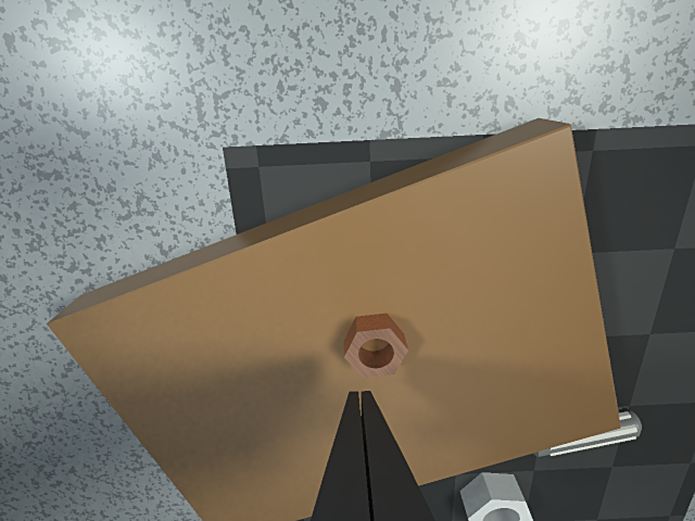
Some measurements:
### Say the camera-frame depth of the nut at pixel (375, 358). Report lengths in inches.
The depth is 7.9 inches.

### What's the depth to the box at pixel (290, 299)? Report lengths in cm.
I'd estimate 19.5 centimetres.

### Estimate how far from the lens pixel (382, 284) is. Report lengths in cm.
19.3 centimetres or so.

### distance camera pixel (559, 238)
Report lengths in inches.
Depth: 7.3 inches.

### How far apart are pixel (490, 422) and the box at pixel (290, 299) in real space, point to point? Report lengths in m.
approx 0.130 metres

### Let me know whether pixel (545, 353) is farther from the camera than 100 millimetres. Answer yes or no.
Yes

